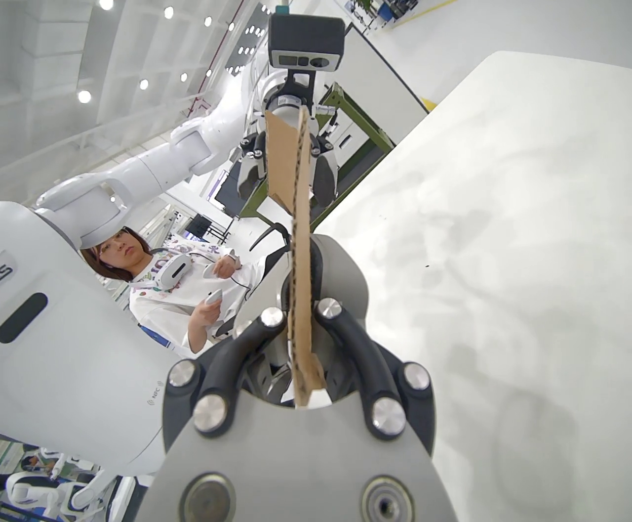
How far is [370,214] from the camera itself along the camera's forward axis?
51.2 centimetres

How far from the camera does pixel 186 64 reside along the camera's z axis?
16.770 feet

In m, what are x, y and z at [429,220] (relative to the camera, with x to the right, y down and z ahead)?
(0.180, -0.043, 0.358)

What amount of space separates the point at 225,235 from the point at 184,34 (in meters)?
4.242

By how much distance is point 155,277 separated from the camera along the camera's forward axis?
33.32 inches

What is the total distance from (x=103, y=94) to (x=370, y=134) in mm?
5549

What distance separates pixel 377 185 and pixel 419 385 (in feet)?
1.732

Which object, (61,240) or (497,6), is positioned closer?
(61,240)

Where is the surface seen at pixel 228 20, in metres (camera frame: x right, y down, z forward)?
(-1.980, -5.344, 5.187)

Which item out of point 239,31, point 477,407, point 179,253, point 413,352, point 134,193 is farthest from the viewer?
point 239,31

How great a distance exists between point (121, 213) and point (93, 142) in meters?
5.679

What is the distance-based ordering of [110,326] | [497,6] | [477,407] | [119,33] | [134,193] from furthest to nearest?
[119,33] → [497,6] → [134,193] → [110,326] → [477,407]

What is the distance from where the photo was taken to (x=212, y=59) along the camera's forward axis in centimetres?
562.1

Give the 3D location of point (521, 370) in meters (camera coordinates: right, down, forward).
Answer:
(0.175, 0.103, 0.182)

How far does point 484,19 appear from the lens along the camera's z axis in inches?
60.22

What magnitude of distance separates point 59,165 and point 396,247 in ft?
19.489

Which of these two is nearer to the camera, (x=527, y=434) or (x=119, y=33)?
(x=527, y=434)

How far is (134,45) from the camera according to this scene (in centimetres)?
382.6

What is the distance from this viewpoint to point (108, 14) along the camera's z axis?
3.232 m

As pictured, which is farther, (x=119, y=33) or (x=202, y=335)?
(x=119, y=33)

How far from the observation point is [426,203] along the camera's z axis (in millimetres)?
383

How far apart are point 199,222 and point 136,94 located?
2.890 m

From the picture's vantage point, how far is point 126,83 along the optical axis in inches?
164.02
